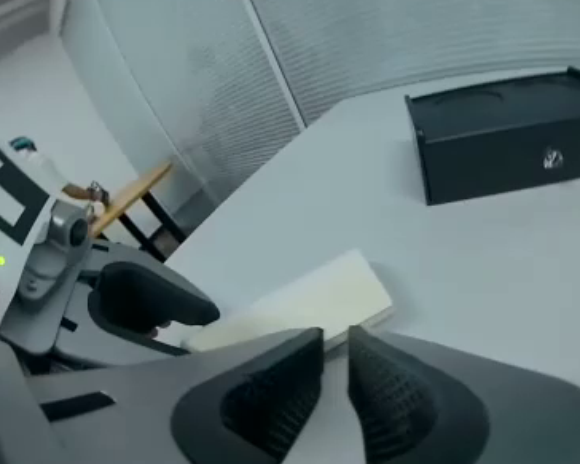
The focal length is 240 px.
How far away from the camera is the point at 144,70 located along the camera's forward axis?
1.270 m

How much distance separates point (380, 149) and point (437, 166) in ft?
0.615

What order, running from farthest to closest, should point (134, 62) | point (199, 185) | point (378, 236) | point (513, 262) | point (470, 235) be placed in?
1. point (199, 185)
2. point (134, 62)
3. point (378, 236)
4. point (470, 235)
5. point (513, 262)

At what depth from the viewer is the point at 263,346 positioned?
0.091 metres

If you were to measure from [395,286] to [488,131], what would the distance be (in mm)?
152

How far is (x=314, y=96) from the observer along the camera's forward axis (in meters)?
0.845

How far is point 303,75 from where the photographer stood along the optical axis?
0.806m

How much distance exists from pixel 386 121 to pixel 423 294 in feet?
1.299

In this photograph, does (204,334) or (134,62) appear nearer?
(204,334)

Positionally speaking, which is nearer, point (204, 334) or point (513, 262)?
point (513, 262)

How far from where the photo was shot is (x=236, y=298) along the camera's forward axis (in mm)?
251

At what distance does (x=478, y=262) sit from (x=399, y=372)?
13.6 cm

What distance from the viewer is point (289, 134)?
1.054 metres

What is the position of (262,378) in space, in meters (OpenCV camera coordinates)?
(-0.010, 0.046, 0.071)

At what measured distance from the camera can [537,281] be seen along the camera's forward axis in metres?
0.112

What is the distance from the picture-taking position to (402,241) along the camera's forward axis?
0.202 m

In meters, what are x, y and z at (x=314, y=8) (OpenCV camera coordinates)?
(0.052, -0.735, 0.602)

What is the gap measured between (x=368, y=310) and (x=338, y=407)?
64 millimetres

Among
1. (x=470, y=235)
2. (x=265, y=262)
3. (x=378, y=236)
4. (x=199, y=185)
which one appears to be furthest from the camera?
(x=199, y=185)

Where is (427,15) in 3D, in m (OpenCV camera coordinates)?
(0.370, -0.618, 0.450)

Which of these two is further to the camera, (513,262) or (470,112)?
(470,112)

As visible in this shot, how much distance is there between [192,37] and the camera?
0.925m

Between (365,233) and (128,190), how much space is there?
1.891m
